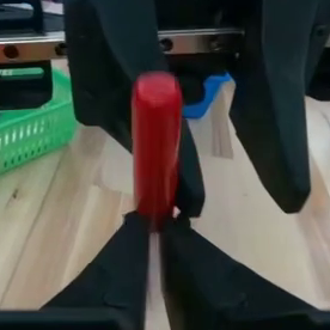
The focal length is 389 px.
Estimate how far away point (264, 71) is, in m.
0.121
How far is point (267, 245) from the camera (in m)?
0.305
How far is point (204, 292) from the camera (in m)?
0.067
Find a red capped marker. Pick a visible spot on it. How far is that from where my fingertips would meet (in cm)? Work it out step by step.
Where the fingertips would meet: pixel (155, 234), depth ≈ 11.0 cm
Red capped marker: pixel (156, 145), depth ≈ 8.4 cm
Forward = object depth − fingertip depth = 8.4 − 11.0 = -2.6 cm
Right of the fingertips ≈ -0.2 cm
Down from the fingertips ≈ -2.4 cm
Distance = √(forward² + right² + down²) = √((-2.6)² + (-0.2)² + (-2.4)²) = 3.5 cm
